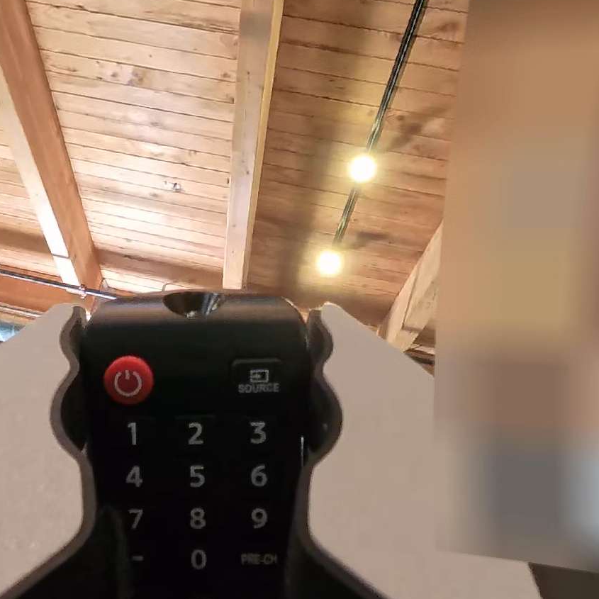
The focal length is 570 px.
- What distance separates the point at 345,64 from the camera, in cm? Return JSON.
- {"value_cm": 287.6}
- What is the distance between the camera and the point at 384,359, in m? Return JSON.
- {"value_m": 0.108}
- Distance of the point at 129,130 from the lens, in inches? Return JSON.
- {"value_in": 131.9}
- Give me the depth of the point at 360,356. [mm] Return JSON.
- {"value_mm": 108}
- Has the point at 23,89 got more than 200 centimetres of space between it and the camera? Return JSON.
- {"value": true}
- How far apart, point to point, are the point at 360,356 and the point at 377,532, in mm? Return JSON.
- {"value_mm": 40}
